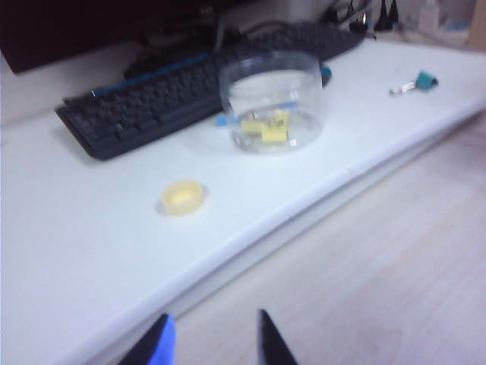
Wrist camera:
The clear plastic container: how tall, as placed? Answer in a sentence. In this pose, the height of the clear plastic container is 0.063m.
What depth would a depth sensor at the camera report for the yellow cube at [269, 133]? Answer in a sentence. The yellow cube at [269, 133] appears at a camera distance of 0.321m.
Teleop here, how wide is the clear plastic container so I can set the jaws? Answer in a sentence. The clear plastic container is roughly 0.093m across.
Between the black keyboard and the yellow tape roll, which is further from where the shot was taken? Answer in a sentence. Checking the yellow tape roll against the black keyboard, the farther from the camera turns out to be the black keyboard.
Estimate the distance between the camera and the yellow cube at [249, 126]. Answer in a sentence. The yellow cube at [249, 126] appears at a camera distance of 0.324m.
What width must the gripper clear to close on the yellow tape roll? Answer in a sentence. Edge to edge, the yellow tape roll spans 0.035m.
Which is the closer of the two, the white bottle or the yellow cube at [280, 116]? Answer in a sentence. Comparing the white bottle and the yellow cube at [280, 116], the smaller distance from the camera belongs to the yellow cube.
